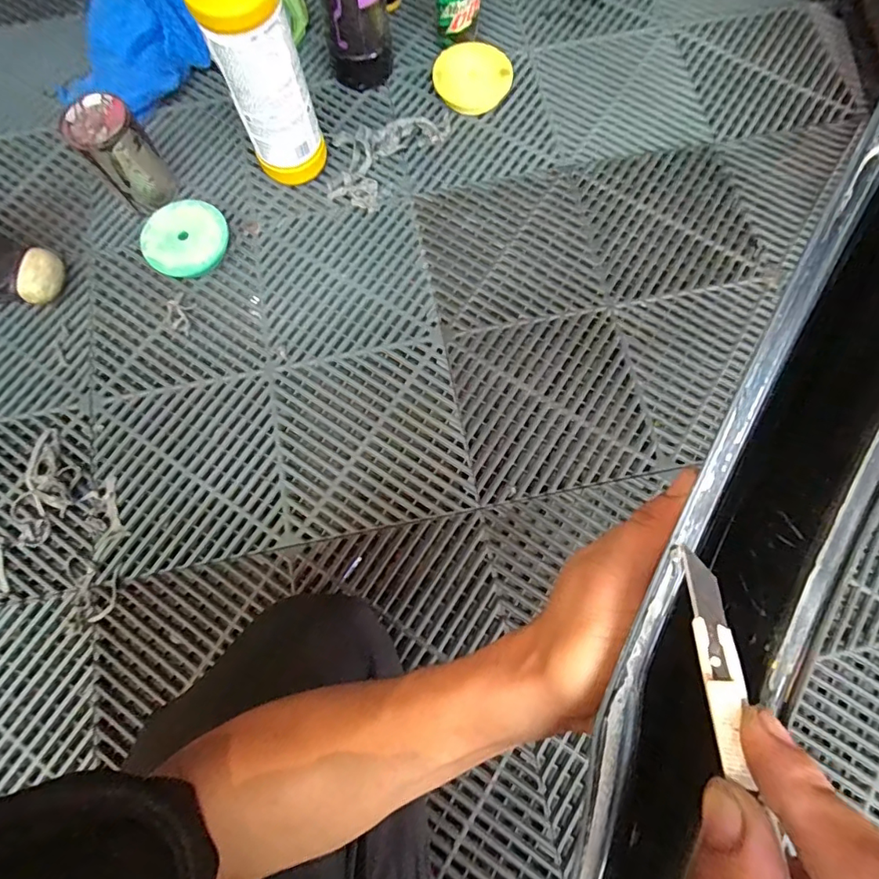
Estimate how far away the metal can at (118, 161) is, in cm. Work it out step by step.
Opposite edges: (78, 99), (158, 209)
Actual size ~ 15.9 cm
Size in the image = sqrt((158 - 78)**2 + (209 - 99)**2) = 136 px
Focal length ~ 490 px
Depth = focal length * actual size / size in the image = 490 * 15.9 / 136 = 57.3 cm
